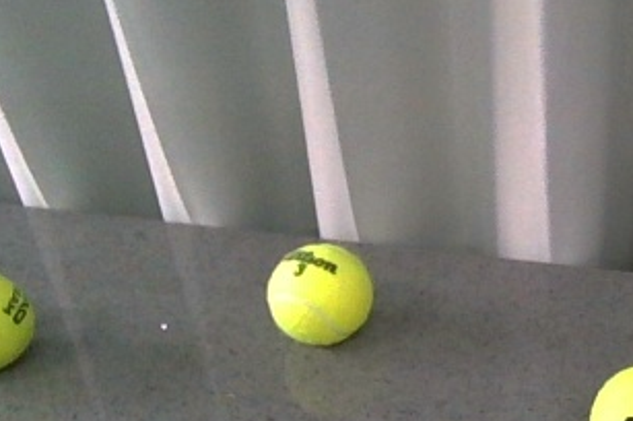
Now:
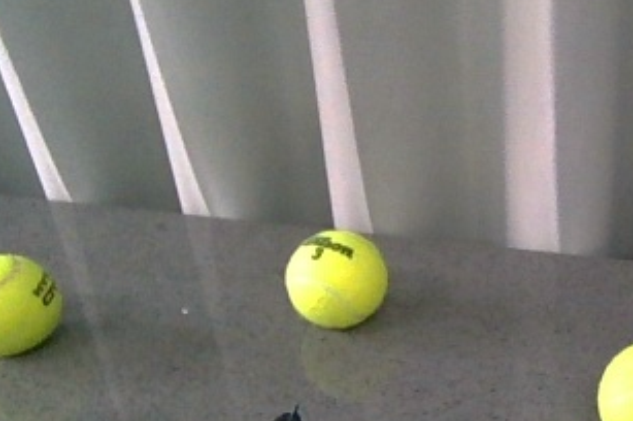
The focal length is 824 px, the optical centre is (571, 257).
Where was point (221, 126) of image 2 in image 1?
[202, 131]
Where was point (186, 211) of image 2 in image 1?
[166, 218]
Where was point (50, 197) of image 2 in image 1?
[26, 203]
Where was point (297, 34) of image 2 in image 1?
[279, 37]
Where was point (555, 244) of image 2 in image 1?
[547, 254]
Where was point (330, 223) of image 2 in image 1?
[315, 231]
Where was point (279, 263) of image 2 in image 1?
[261, 274]
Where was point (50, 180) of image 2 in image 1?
[25, 185]
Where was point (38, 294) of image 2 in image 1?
[8, 312]
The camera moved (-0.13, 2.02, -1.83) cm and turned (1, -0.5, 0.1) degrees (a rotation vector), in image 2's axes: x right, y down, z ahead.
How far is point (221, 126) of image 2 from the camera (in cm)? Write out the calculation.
Match in image 1: (202, 131)
Lens distortion: small
With the camera's turn undone = (202, 131) rotated by (-1, 0.5, -0.1) degrees = (211, 147)
Disparity in y = 147 − 126 = 21 px
Pixels from centre = 147 − 257 = -110 px
Depth = (focal length × move down − pixels from centre × move ahead) / disparity = (824 × 2.02 − (-110) × (-1.83)) / 21 = (1664.48 − 201.3) / 21 = 1463.18 / 21 = 69.7 cm
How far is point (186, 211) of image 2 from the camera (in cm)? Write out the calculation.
Match in image 1: (166, 218)
Lens distortion: small
With the camera's turn undone = (166, 218) rotated by (-1, 0.5, -0.1) degrees = (175, 233)
Disparity in y = 233 − 211 = 22 px
Pixels from centre = 233 − 257 = -24 px
Depth = (focal length × move down − pixels from centre × move ahead) / disparity = (824 × 2.02 − (-24) × (-1.83)) / 22 = (1664.48 − 43.92) / 22 = 1620.56 / 22 = 73.7 cm
